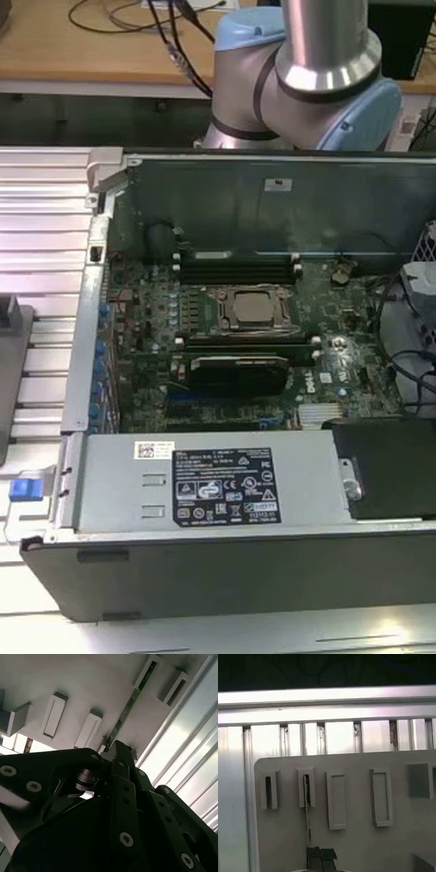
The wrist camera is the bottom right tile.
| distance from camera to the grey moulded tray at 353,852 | 0.249 m. |
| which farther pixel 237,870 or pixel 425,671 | Pixel 425,671. |
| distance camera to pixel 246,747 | 0.250 m. |
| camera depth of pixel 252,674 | 1.071 m. |
